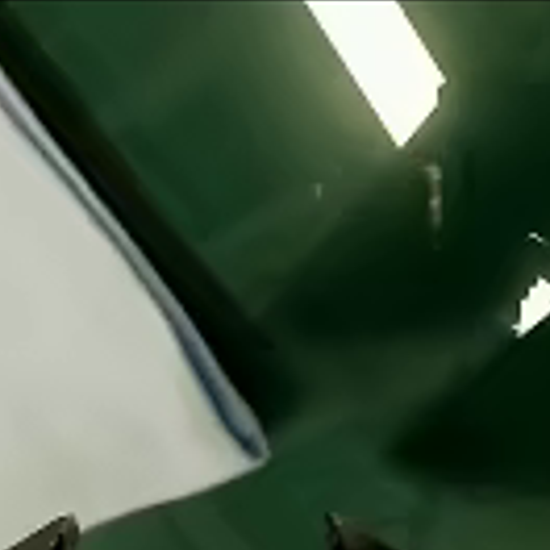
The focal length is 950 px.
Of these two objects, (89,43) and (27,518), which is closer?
(89,43)

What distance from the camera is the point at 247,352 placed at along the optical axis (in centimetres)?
19.8

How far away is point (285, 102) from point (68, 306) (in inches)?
2.81

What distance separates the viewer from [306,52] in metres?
0.168

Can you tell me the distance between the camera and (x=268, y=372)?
0.651ft

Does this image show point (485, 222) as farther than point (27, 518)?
No

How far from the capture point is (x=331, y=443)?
200 millimetres

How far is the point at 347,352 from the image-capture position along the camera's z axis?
189 mm

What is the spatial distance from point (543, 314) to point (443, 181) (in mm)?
29

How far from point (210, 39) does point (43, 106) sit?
40mm

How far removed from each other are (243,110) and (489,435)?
7.6 cm

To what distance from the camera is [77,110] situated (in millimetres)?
189

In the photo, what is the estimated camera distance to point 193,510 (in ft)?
0.738

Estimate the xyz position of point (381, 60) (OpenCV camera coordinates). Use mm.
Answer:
(17, -34, 164)

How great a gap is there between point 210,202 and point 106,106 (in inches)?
1.07

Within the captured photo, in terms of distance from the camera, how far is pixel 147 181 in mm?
189

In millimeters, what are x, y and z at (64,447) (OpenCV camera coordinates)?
(-52, 43, 233)

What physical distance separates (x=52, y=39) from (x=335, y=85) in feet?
0.184

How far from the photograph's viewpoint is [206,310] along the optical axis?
0.197m

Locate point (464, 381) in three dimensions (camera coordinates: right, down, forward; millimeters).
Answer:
(35, 20, 182)
